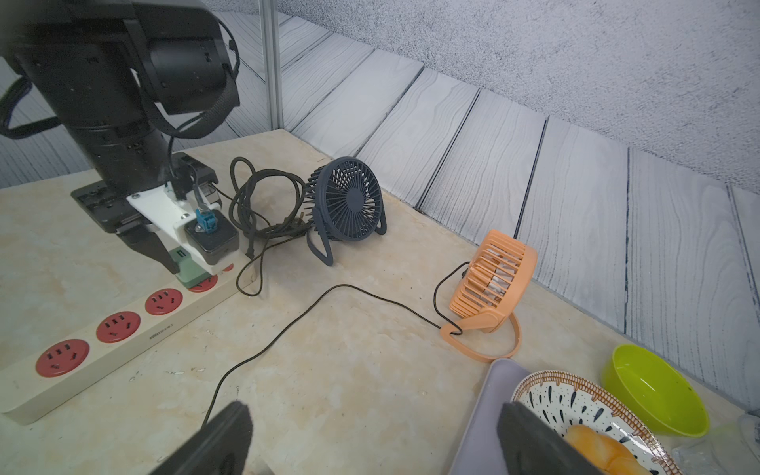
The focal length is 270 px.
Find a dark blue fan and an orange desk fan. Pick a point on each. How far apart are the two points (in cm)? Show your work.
Dark blue fan: pixel (344, 196), depth ≈ 41.3 cm
Orange desk fan: pixel (494, 282), depth ≈ 32.7 cm
Difference in the image plane ≈ 22.6 cm
Depth difference = 41.3 − 32.7 = 8.6 cm
Straight-line distance = √(difference in the image plane² + depth difference²) = √(22.6² + 8.6²) = 24.2 cm
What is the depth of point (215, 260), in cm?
22.7
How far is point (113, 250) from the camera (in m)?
0.38
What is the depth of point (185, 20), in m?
0.19
